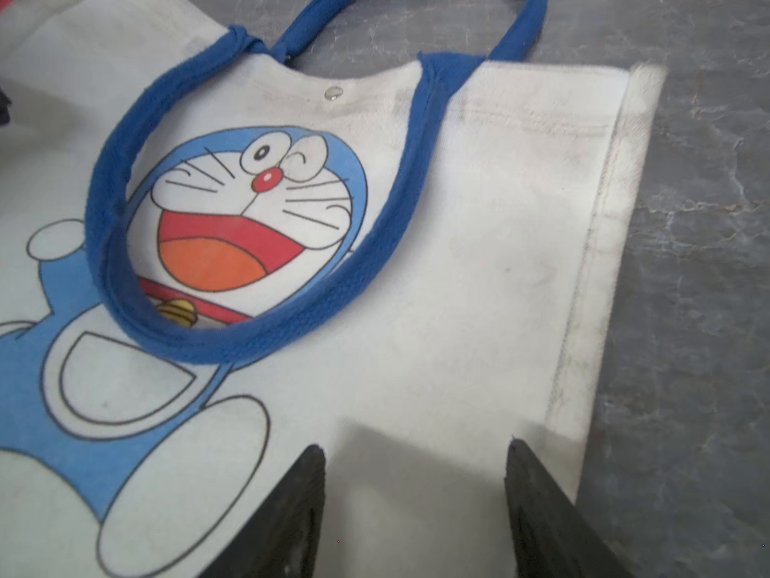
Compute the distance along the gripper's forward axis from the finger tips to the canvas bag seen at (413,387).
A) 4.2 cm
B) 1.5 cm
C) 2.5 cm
C)
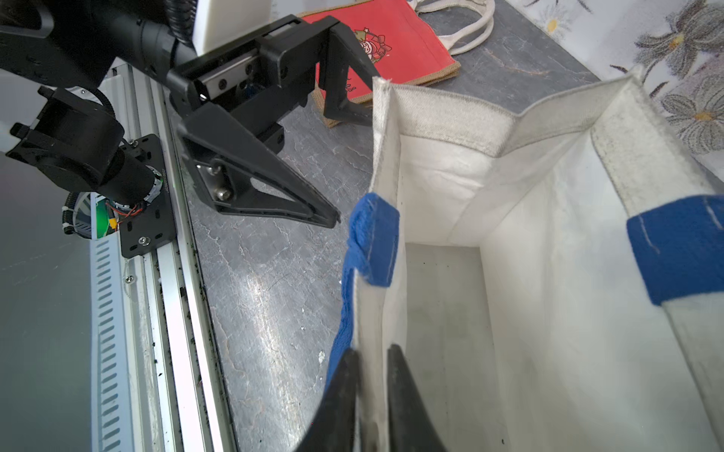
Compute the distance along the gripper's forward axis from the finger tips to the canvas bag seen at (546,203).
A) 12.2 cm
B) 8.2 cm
A)
